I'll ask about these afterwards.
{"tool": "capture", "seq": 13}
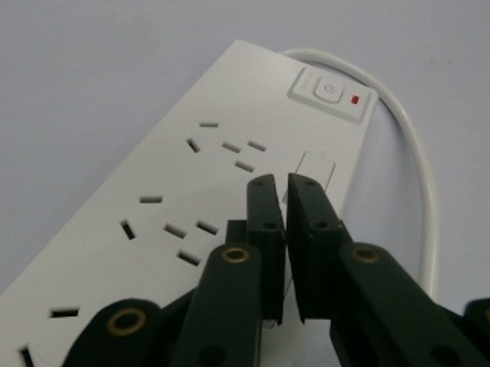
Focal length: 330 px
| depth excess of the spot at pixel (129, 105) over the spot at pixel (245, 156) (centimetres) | 4.3 |
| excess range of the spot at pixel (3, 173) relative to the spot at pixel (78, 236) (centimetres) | 3.7 |
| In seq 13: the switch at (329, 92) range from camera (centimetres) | 16.5 |
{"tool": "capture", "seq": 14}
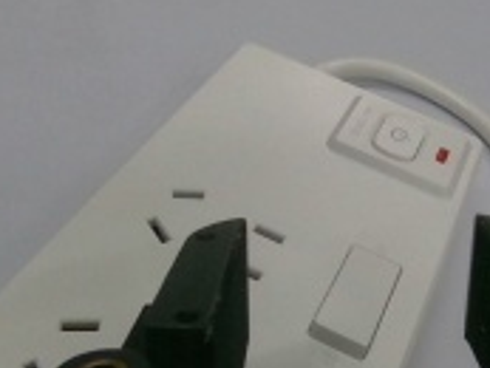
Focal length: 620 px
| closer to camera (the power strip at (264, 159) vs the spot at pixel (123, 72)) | power strip at (264, 159) |
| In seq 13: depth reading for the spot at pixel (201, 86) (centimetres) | 16.1 |
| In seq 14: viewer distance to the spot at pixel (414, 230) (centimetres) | 15.9 |
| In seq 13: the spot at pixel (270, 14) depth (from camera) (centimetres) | 25.5 |
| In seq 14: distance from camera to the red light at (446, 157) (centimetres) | 17.7 |
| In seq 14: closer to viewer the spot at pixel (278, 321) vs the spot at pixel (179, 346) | spot at pixel (179, 346) |
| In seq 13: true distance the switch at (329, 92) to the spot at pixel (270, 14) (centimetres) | 12.6 |
